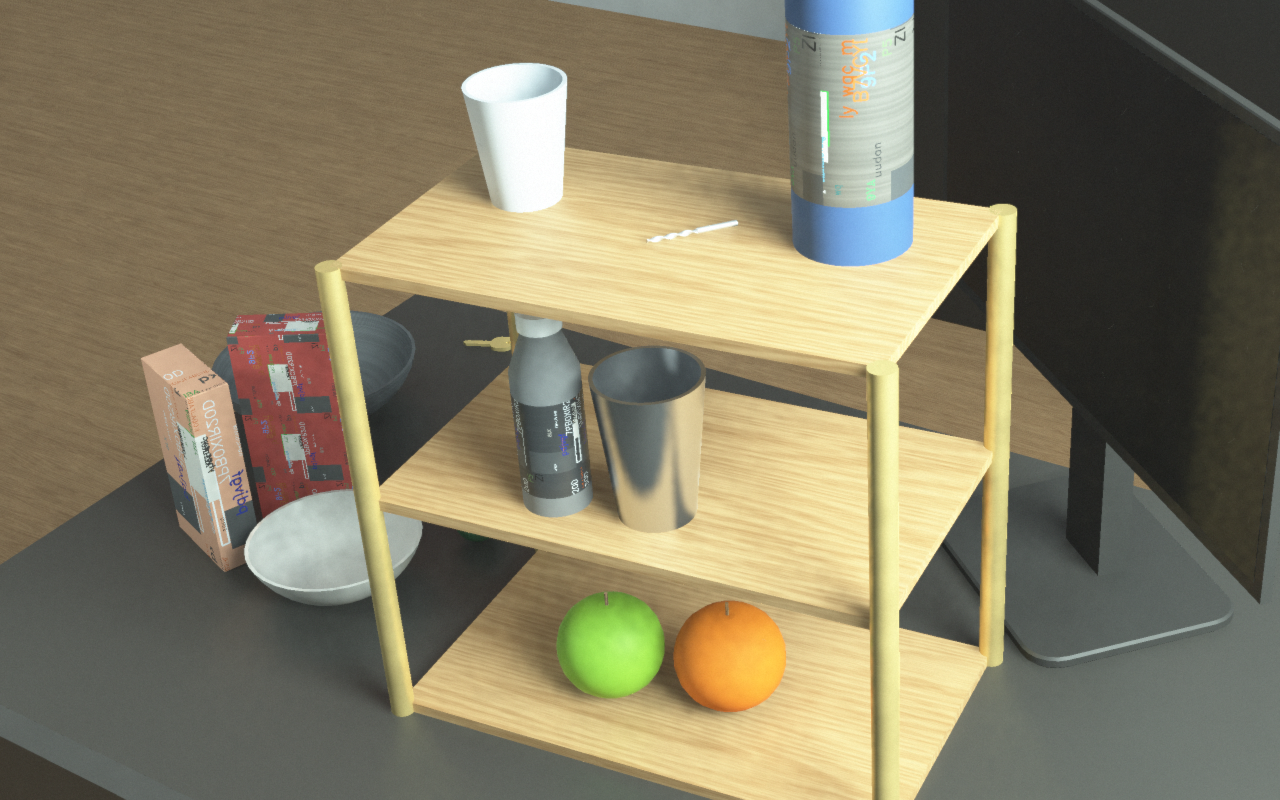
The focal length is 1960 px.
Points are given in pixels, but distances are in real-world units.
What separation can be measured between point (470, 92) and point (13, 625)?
2.011 feet

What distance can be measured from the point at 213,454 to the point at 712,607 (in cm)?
44.0

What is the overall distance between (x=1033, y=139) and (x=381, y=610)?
0.586m

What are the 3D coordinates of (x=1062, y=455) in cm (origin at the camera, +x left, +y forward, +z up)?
(-71.1, 329.6, -9.3)

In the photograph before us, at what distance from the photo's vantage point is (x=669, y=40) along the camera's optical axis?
5113 millimetres

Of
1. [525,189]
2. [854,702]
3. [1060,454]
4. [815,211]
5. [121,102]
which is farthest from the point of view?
[121,102]

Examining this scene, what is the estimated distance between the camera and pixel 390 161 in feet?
14.966

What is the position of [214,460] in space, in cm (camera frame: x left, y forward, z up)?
(34.0, 156.5, -4.8)

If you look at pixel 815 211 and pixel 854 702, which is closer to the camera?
pixel 815 211

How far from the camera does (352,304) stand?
3954 millimetres

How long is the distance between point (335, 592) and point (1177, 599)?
642 mm

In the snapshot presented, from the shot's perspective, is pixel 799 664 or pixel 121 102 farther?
pixel 121 102

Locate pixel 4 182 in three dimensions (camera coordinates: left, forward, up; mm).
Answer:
(1499, 4616, 513)

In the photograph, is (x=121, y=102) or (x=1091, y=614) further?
(x=121, y=102)

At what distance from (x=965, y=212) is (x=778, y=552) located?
0.820ft

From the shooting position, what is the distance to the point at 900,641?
1.460 m

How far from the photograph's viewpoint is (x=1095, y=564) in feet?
4.952

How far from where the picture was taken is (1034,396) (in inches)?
136.42

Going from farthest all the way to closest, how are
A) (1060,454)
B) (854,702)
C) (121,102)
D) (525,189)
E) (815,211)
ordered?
1. (121,102)
2. (1060,454)
3. (854,702)
4. (525,189)
5. (815,211)

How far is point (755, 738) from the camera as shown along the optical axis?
1.378 meters

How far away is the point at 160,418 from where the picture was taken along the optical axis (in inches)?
63.25

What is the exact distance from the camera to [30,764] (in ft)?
3.856

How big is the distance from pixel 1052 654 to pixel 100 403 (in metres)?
2.610
